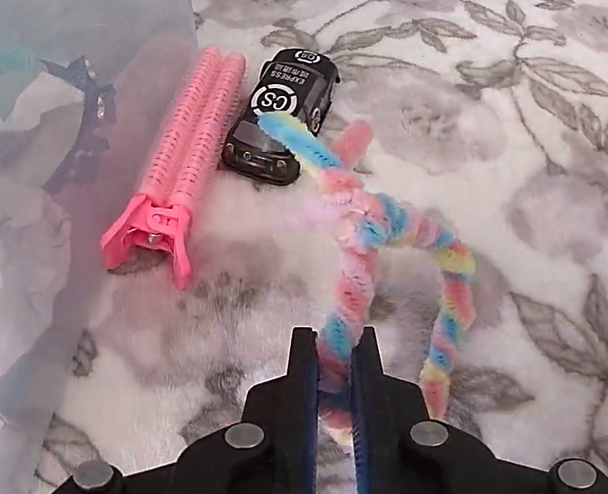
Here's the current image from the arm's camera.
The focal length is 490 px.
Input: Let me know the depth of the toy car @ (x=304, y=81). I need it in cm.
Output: Maybe 19 cm.
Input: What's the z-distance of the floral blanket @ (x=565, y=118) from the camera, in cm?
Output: Close to 21 cm.
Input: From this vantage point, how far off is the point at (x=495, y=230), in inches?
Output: It's 7 in away.
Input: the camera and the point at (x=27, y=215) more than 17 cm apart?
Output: No
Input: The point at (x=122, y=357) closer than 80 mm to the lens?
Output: No
